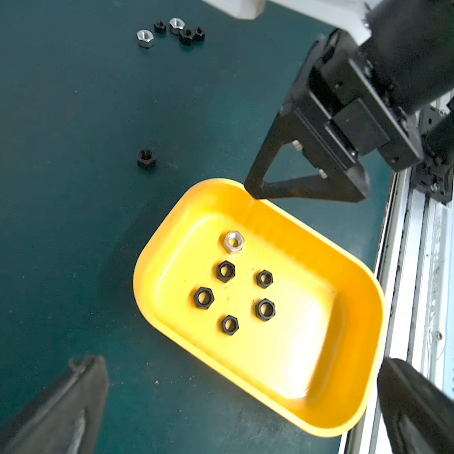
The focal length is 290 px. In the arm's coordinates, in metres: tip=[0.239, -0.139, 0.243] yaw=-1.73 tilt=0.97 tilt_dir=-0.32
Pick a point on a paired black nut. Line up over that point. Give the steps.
Paired black nut: at (265, 307)
Where the gripper would land: (191, 372)
Gap right in the picture: about 0.079 m
Gap up in the picture: about 0.061 m
Picture right, in the arm's axes = (cos(yaw), sin(yaw)) = (cos(-1.73), sin(-1.73)) = (-0.159, -0.987)
Picture up, in the arm's axes = (-sin(yaw), cos(yaw)) = (0.987, -0.159)
Move = gap right * picture right + gap up * picture up = 0.079 * (-0.159, -0.987) + 0.061 * (0.987, -0.159) = (0.048, -0.088) m
Target = tip + move = (0.239, -0.139) + (0.048, -0.088) = (0.287, -0.227) m
Length of the move = sqrt(0.048^2 + (-0.088)^2) = 0.100 m
Lined up already (within 0.02 m)? 0.100 >= 0.02, so no
